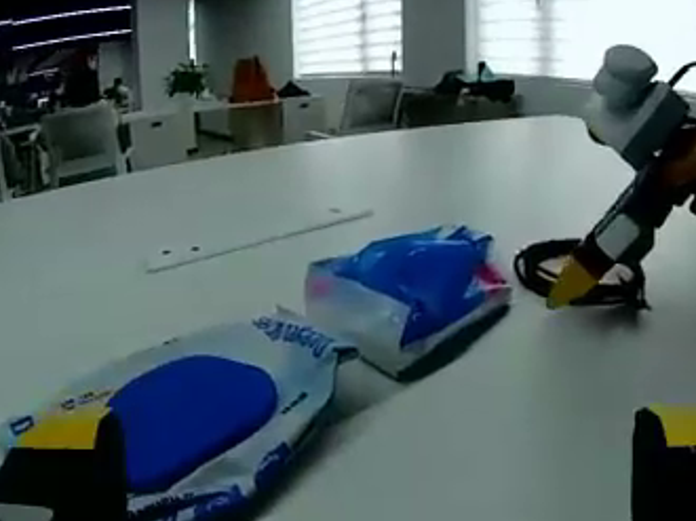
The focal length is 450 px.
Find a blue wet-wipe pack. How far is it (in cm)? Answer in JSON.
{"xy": [418, 294], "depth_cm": 28.4}
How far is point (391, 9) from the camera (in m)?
3.52
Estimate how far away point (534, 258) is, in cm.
41.2
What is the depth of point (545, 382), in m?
0.26
